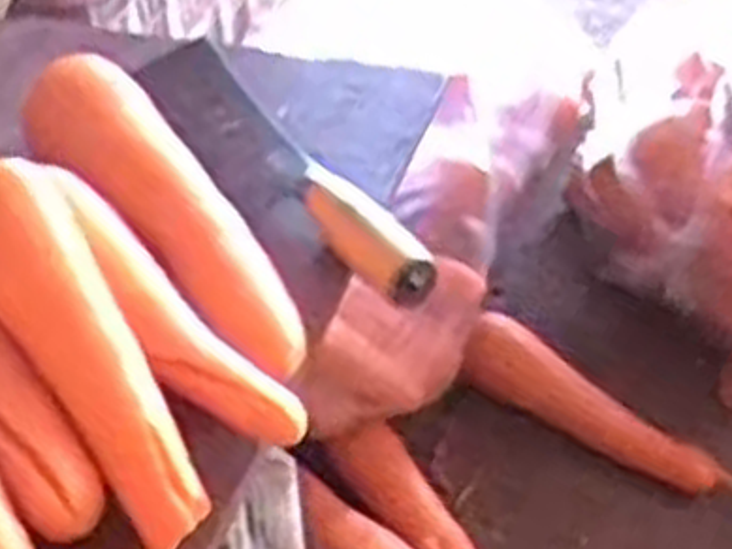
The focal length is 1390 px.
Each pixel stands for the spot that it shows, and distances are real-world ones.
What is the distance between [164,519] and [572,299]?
0.655m

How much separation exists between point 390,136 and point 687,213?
1.060ft

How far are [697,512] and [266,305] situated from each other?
0.463m

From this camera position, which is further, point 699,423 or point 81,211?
point 699,423

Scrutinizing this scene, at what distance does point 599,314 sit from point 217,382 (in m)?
0.602

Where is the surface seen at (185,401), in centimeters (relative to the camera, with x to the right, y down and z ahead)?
(-7.8, 5.5, 59.6)

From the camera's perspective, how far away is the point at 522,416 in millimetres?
1050

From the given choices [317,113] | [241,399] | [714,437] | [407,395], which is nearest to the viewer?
[241,399]

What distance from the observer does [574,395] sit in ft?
3.435

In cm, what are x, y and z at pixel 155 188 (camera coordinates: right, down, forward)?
(-10.3, -4.2, 67.8)

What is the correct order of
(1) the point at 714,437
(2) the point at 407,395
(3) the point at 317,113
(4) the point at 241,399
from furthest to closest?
1. (1) the point at 714,437
2. (2) the point at 407,395
3. (3) the point at 317,113
4. (4) the point at 241,399

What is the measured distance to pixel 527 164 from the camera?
3.776ft

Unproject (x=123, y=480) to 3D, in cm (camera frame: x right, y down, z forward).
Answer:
(-9.9, 8.4, 55.8)

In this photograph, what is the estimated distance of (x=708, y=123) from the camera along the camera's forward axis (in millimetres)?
988

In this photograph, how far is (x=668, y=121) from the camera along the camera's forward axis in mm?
978

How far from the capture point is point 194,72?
803 millimetres

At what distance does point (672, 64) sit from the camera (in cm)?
103.4

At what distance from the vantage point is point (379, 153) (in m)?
0.756

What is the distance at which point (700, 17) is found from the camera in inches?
41.08

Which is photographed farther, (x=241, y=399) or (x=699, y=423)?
(x=699, y=423)

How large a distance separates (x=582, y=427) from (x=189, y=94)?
1.363 feet

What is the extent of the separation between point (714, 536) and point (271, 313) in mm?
459
